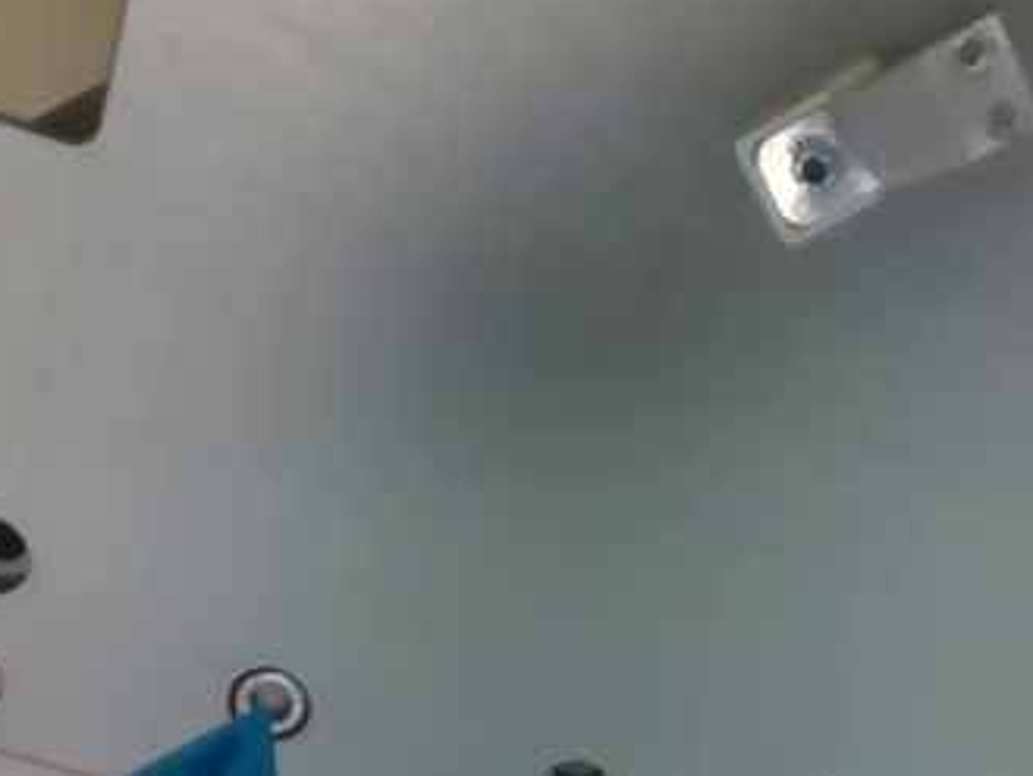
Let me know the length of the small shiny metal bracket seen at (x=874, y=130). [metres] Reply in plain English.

The overall length of the small shiny metal bracket seen at (x=874, y=130) works out to 0.051 m.

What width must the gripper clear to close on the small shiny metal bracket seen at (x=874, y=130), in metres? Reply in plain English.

A grasp on the small shiny metal bracket seen at (x=874, y=130) requires a jaw opening of about 0.024 m.

